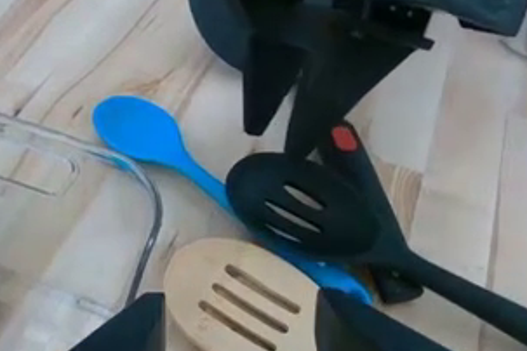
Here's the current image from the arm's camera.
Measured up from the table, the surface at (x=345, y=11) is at 4.9 inches.
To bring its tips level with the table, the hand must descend 6.3 inches.
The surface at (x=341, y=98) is 3.2 inches above the table.
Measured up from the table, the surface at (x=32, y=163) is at 0.0 inches.
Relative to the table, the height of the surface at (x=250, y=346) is 0.6 inches.
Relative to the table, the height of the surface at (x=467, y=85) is 0.0 inches.
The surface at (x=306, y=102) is 3.2 inches above the table.
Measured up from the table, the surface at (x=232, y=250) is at 0.7 inches.
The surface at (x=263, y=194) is 1.2 inches above the table.
